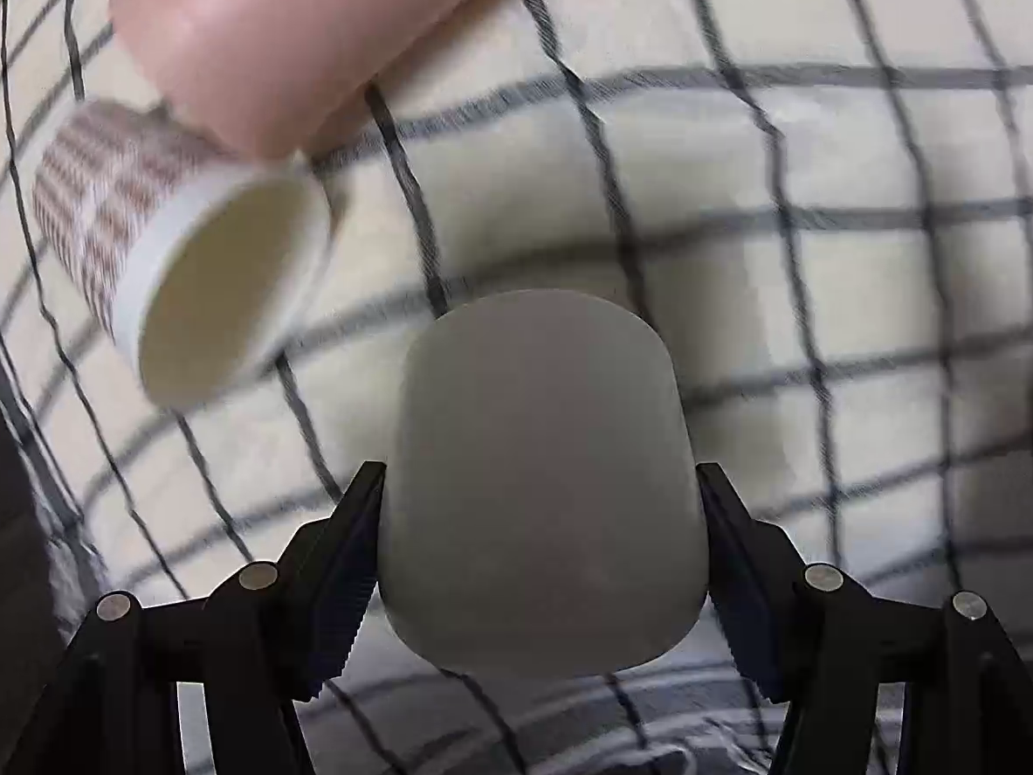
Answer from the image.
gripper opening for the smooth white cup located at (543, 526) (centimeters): 6
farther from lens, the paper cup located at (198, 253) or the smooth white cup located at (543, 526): paper cup
